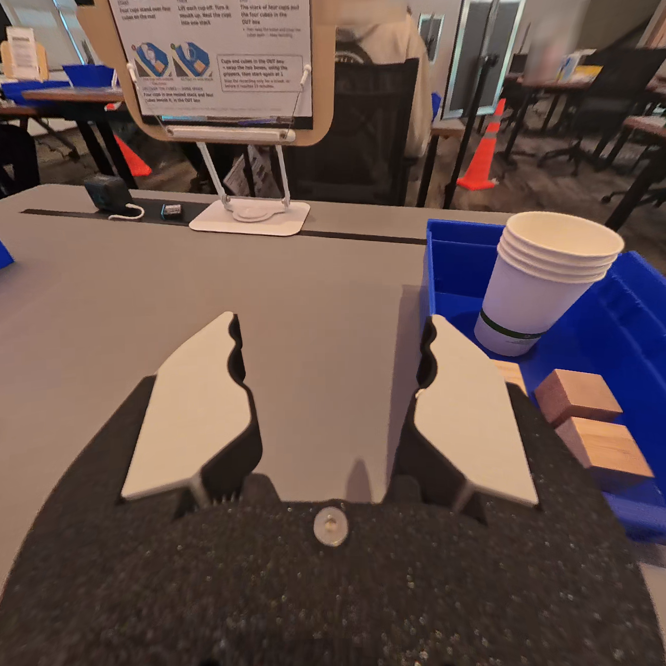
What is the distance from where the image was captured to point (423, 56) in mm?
890

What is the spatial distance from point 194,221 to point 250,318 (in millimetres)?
335

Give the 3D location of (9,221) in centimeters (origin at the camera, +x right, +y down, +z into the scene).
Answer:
(-66.2, -22.8, 57.2)

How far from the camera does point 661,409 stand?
0.766ft

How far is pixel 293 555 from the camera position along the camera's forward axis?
0.045 metres

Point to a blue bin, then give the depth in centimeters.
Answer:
[612, 346], 29.0 centimeters

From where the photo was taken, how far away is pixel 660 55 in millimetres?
2487

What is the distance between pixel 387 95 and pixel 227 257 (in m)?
0.774

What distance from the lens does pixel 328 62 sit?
1.328 feet

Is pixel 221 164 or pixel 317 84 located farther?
pixel 221 164

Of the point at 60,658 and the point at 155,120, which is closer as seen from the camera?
the point at 60,658

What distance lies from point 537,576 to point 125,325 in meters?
0.434

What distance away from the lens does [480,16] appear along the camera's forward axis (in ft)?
2.879

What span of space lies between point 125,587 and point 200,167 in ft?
8.216

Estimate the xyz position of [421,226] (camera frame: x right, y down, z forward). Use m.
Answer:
(0.180, -0.217, 0.571)

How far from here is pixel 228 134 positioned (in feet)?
1.480

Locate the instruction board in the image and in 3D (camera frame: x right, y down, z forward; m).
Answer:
[220, 61], at (-0.166, -0.398, 0.410)

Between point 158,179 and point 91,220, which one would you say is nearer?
point 91,220

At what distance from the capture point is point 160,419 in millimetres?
72
